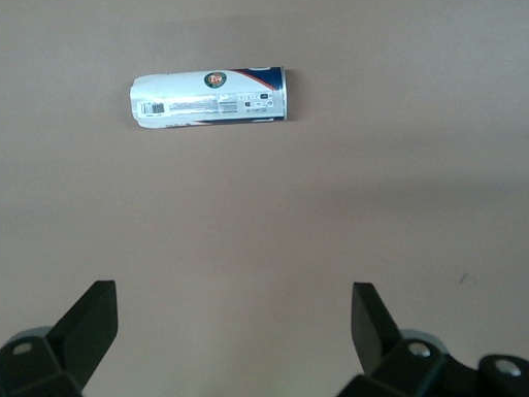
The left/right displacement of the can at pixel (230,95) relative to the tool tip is 2.9 centimetres left.
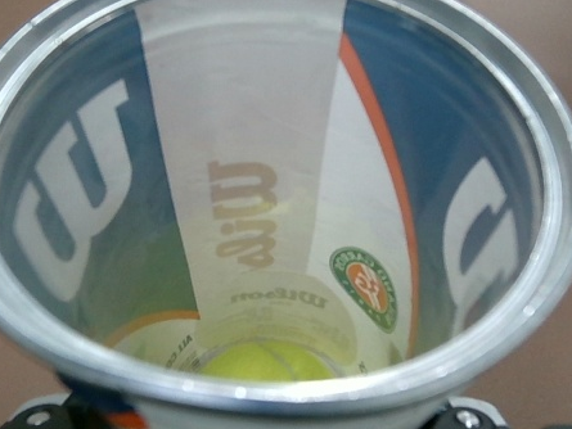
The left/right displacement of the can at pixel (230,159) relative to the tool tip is 1.2 centimetres left.
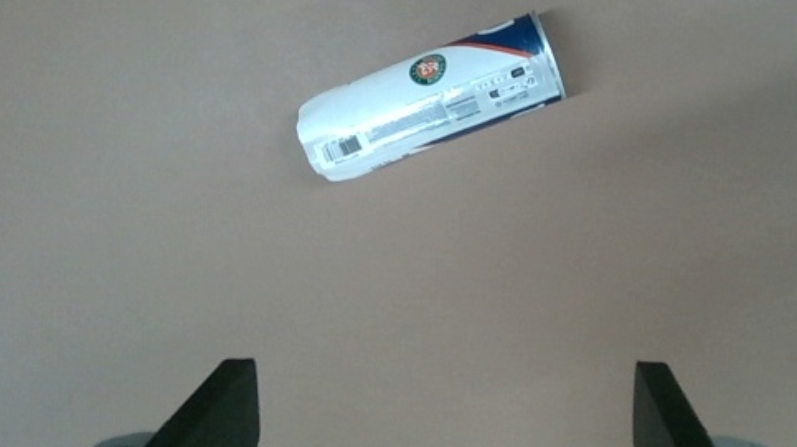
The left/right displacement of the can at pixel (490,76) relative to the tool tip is 1.3 centimetres right.
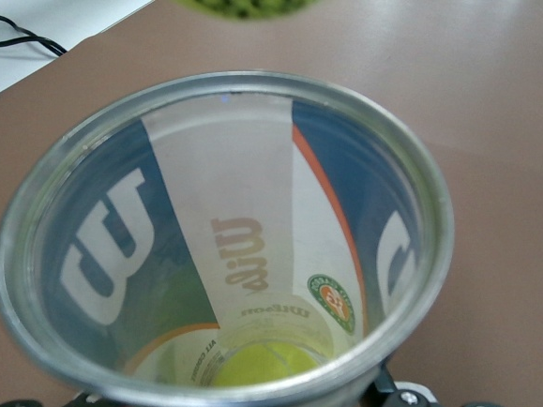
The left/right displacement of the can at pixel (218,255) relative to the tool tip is 2.4 centimetres left.
